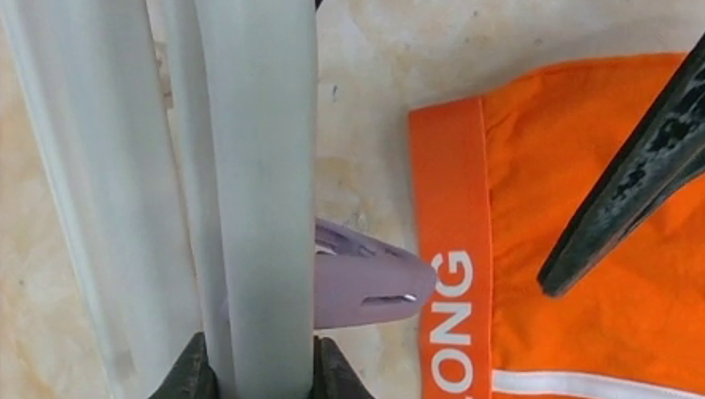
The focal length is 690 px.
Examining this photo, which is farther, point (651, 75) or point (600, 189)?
point (651, 75)

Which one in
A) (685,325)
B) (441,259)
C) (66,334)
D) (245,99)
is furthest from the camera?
(66,334)

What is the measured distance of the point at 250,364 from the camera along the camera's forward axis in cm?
10.6

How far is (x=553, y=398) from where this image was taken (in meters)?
0.278

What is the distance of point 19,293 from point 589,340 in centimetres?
28.5

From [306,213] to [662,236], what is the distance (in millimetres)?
205

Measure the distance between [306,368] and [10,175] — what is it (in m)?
0.305

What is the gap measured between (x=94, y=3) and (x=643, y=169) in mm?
95

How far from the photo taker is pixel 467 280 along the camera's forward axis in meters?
0.287

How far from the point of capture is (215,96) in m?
0.095

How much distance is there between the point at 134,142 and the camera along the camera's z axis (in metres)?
0.142

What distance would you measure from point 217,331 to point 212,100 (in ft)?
0.137

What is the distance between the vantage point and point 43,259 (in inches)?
13.83

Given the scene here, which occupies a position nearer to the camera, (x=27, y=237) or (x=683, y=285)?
(x=683, y=285)

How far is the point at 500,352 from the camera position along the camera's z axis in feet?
0.930

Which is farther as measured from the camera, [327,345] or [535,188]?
[535,188]

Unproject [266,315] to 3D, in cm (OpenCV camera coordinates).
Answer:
(-1.3, 1.8, 10.3)

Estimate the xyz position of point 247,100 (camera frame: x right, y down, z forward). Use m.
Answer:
(-0.014, -0.013, 0.093)

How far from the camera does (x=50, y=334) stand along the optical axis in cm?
35.1

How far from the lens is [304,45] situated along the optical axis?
9.4cm

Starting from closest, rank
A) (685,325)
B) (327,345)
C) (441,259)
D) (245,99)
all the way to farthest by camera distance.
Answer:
(245,99) → (327,345) → (685,325) → (441,259)

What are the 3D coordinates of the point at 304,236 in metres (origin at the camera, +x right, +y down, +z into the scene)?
(-0.007, 0.006, 0.102)

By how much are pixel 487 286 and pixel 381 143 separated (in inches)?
2.98
